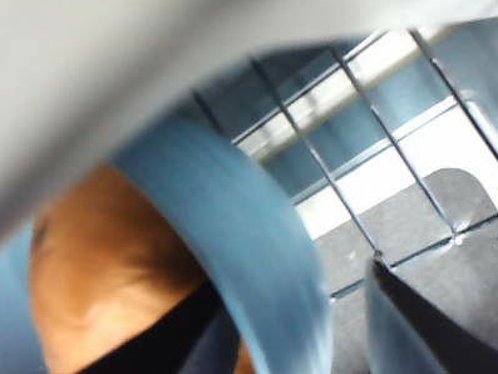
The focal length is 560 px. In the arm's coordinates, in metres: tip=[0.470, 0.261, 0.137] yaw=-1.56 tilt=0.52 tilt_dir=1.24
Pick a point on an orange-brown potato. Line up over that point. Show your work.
Orange-brown potato: at (112, 266)
Going straight down, the gripper lands at: (309, 274)
Gap right in the picture ≈ -0.034 m
Gap up in the picture ≈ 0.004 m
Picture right, in the arm's axes = (cos(yaw), sin(yaw)) = (cos(-1.56), sin(-1.56)) = (0.011, -1.000)
Picture up, in the arm's axes = (-sin(yaw), cos(yaw)) = (1.000, 0.011)
Move = gap right · picture right + gap up · picture up = -0.034 · (0.011, -1.000) + 0.004 · (1.000, 0.011) = (0.004, 0.034) m
New position = tip + move = (0.470, 0.261) + (0.004, 0.034) = (0.474, 0.295) m
Length of the move = √(0.004² + 0.034²) = 0.034 m
Lined up before the move (within 0.02 m)? 0.034 ≥ 0.02, so no
